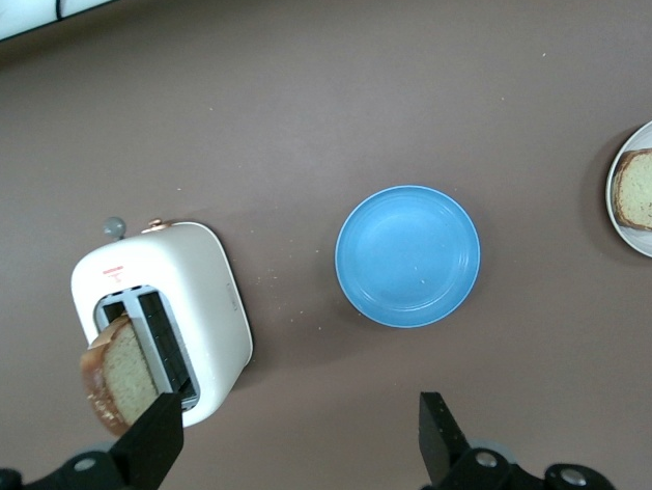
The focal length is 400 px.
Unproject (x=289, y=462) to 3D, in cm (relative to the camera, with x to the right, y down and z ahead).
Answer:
(-5.8, 34.4, 63.0)

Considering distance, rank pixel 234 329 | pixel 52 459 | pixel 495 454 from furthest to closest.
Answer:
1. pixel 52 459
2. pixel 234 329
3. pixel 495 454

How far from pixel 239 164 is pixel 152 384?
30.5cm

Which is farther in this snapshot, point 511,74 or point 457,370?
point 457,370

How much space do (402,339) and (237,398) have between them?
0.269 m

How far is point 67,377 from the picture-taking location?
0.626 metres

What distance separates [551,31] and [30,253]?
2.633ft

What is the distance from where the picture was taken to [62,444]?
644 mm

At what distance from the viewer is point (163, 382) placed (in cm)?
45.2

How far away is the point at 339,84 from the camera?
548mm

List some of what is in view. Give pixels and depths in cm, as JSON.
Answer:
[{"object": "toaster", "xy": [191, 296], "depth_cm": 44.2}, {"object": "slice", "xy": [121, 373], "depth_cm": 40.2}]

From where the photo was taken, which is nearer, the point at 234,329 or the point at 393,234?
the point at 234,329

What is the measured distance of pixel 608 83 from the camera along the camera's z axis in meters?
0.534

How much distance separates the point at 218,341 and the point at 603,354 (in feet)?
1.808

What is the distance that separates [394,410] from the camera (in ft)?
2.003

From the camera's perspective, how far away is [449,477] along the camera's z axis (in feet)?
0.317

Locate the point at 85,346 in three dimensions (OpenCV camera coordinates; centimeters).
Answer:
(-37.3, 15.7, 61.7)

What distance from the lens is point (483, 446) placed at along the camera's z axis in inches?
24.11
